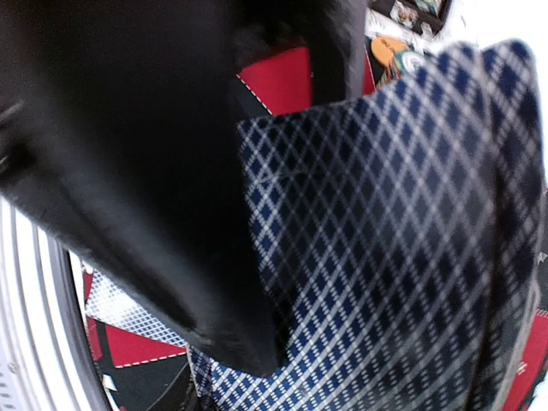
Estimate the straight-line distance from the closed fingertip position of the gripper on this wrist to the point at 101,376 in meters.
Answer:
0.176

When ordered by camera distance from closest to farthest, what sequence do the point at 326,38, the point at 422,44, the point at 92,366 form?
the point at 326,38, the point at 92,366, the point at 422,44

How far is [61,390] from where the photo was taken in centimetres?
16.4

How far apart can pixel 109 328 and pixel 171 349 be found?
0.052 metres

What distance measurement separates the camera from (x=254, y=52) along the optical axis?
66 millimetres

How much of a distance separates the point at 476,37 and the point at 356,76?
39.1cm

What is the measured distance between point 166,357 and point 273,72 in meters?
0.246

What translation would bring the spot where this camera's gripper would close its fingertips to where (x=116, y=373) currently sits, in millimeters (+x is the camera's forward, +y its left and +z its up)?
(79, 121, -76)

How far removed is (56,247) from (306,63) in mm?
276

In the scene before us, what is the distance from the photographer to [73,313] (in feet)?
0.644

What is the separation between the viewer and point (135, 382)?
0.564ft

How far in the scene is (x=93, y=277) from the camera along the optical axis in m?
0.187

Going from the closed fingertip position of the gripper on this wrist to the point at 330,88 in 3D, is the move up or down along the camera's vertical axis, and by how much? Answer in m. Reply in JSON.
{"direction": "up", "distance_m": 0.079}

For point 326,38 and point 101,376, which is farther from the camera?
point 101,376

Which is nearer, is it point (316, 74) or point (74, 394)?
point (316, 74)

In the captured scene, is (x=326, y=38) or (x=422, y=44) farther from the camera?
(x=422, y=44)

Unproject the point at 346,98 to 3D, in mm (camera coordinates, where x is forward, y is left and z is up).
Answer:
(62, -16, 24)

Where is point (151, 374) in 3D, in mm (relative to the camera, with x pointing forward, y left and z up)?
(175, 90, -125)

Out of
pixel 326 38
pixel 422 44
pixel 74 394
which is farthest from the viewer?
pixel 422 44

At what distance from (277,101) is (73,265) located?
8.86 inches

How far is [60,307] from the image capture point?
184 mm

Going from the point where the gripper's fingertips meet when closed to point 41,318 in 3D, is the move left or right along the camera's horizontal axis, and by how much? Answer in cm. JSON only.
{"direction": "left", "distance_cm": 19.9}

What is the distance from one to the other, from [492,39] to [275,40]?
0.430m

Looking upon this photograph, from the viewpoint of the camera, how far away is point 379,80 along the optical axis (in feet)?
0.803

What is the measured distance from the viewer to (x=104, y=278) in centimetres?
18.8

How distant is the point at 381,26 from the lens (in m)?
0.268

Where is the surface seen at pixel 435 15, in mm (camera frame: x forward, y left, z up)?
(238, -174, 204)
